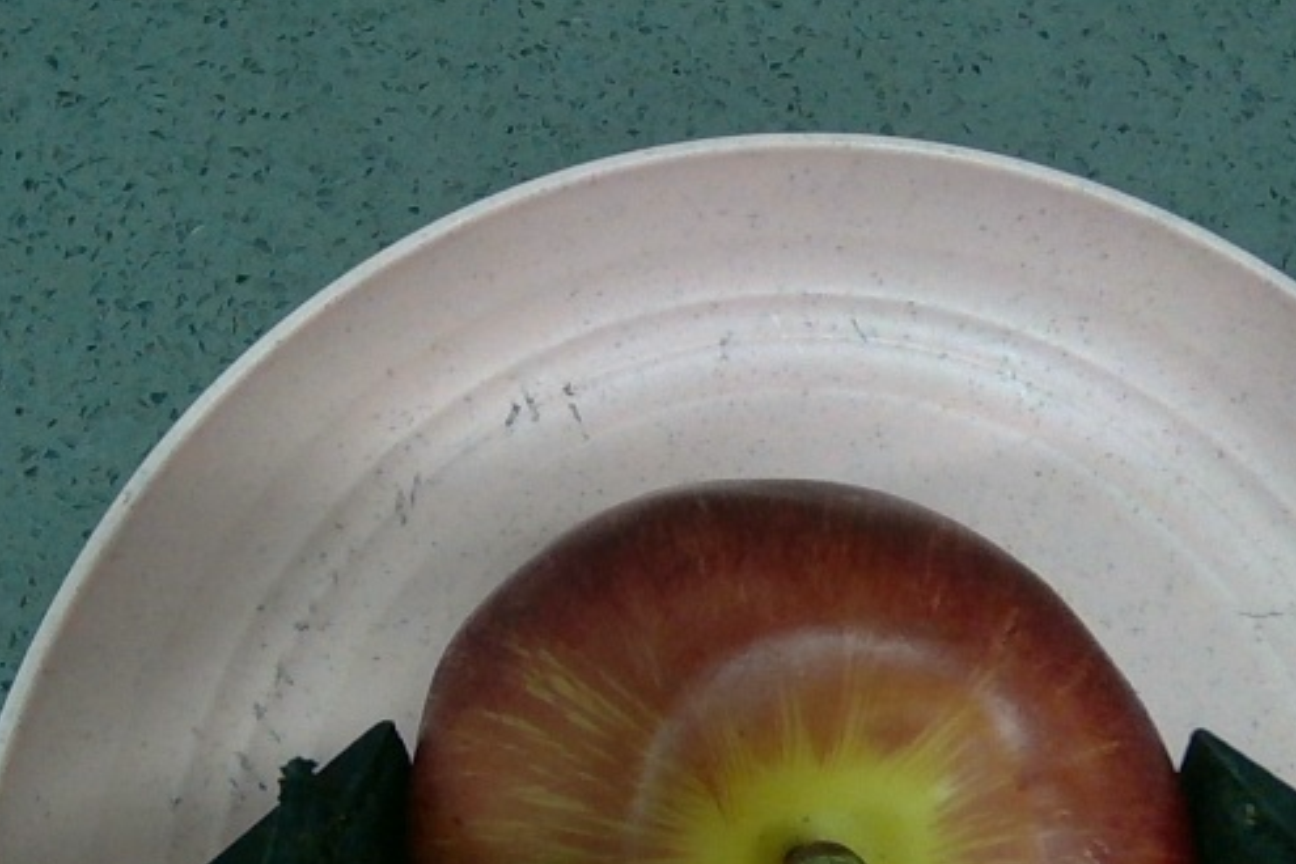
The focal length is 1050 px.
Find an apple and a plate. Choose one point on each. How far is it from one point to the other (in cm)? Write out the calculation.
Apple: pixel (799, 844), depth ≈ 8.3 cm
Plate: pixel (985, 339), depth ≈ 17.1 cm
Offset in the image plane ≈ 7.3 cm
Depth offset = 17.1 - 8.3 = 8.8 cm
Straight-line distance = sqrt(offset in the image plane^2 + depth offset^2) = sqrt(7.3^2 + 8.8^2) = 11.4 cm
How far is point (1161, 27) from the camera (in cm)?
21.2
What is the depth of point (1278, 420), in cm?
16.3
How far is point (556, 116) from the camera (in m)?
0.194
